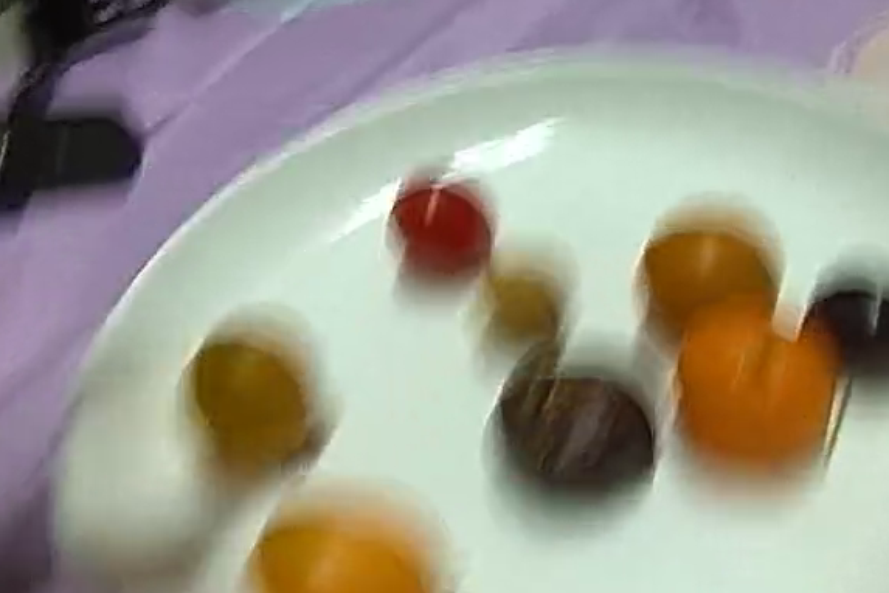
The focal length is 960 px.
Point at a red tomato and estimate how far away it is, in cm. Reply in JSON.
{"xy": [441, 227], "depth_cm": 27.2}
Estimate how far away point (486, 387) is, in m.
0.26
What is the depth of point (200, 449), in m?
0.25
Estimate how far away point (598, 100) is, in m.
0.32
